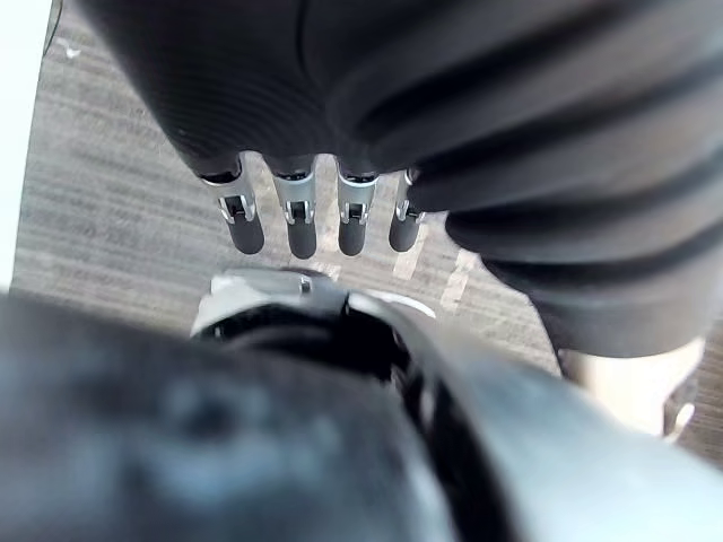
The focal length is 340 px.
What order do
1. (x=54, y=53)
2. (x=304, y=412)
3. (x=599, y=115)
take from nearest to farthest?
(x=599, y=115) → (x=304, y=412) → (x=54, y=53)

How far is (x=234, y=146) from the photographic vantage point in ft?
0.30

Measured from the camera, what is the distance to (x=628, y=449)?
0.07 m

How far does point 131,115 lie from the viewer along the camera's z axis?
1.888ft

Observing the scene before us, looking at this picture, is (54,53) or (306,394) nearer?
(306,394)

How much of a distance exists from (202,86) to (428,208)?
5.3 centimetres

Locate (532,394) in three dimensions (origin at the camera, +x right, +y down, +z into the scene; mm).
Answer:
(34, 24, 72)

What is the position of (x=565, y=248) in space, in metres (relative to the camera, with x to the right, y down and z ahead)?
(0.036, -0.006, 0.064)

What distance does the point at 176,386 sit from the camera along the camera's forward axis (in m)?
0.07

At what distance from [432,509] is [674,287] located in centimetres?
6.0

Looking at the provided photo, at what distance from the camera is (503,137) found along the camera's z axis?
0.165 ft

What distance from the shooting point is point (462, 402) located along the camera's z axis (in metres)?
0.06

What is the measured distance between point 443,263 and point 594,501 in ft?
2.21

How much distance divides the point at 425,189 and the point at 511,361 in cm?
7.8

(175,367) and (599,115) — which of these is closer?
(599,115)

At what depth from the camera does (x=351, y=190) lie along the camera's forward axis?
149 millimetres

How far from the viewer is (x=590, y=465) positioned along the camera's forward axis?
6.5 centimetres

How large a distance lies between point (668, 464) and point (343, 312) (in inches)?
3.93

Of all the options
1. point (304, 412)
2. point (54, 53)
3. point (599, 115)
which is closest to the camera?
point (599, 115)

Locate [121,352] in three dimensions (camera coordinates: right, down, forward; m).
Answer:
(-0.049, 0.014, 0.067)

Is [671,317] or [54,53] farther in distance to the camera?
[54,53]

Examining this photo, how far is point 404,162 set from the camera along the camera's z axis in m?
0.07

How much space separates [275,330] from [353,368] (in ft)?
0.14
